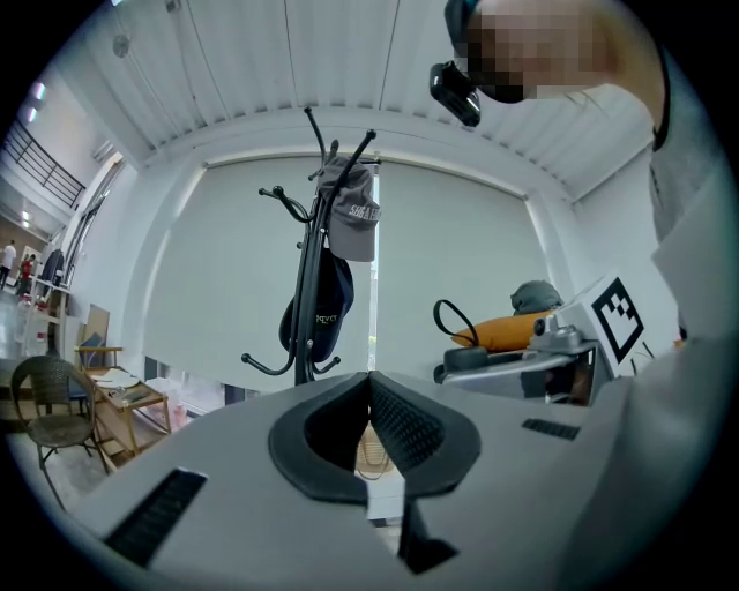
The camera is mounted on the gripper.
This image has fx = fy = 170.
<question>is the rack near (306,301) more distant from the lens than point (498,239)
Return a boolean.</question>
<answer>False</answer>
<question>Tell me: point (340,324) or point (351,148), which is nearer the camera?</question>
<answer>Point (340,324)</answer>
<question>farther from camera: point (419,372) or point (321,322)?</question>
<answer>Point (419,372)</answer>
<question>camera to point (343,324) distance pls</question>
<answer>About 948 millimetres</answer>
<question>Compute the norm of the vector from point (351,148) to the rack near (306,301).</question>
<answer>About 1516 millimetres</answer>
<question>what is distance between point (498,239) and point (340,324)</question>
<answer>About 1551 millimetres</answer>
